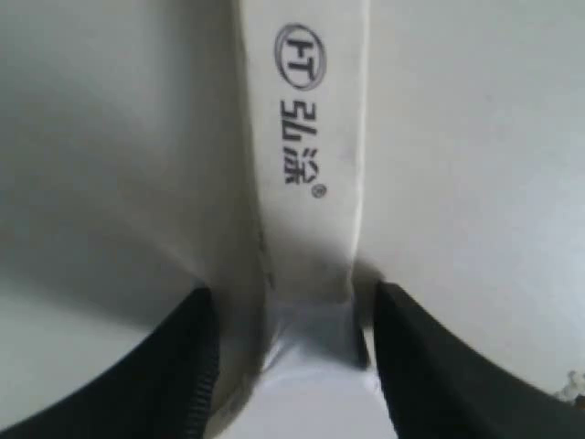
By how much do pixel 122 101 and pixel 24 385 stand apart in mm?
89

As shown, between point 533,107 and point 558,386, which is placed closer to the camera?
point 533,107

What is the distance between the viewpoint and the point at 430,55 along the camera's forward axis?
0.10 m

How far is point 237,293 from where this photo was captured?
119mm

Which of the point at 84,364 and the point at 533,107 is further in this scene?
the point at 84,364

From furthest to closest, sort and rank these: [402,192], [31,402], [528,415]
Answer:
[31,402], [402,192], [528,415]

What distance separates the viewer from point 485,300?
0.12 meters

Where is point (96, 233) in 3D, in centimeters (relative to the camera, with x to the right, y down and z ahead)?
(-4.7, 0.8, 11.0)

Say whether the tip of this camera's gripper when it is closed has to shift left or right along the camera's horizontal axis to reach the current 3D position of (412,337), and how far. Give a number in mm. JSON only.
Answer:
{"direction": "right", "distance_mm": 22}

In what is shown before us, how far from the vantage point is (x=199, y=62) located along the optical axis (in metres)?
0.10

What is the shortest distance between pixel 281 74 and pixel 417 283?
0.218 ft

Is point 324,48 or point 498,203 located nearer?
point 324,48

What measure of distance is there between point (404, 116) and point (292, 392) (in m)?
0.08

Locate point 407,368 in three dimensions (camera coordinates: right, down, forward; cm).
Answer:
(2.4, 3.4, 9.2)

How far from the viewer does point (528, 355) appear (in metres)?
0.13

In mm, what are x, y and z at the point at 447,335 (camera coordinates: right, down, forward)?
(31, 27, 89)

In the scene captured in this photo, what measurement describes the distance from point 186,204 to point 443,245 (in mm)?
66

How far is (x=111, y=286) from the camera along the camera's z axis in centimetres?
11.6

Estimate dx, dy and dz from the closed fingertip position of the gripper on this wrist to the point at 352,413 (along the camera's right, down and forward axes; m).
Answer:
(0.015, 0.027, 0.006)

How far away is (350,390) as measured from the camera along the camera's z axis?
0.397ft

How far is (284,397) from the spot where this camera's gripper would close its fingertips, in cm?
2.2

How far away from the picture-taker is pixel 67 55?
0.09 m

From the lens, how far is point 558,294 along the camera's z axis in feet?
0.41

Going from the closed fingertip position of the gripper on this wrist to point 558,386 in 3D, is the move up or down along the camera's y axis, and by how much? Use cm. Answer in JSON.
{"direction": "down", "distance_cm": 2.5}

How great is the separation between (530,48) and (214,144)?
0.07m

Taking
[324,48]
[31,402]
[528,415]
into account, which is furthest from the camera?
[31,402]

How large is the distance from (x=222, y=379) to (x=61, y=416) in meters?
0.07
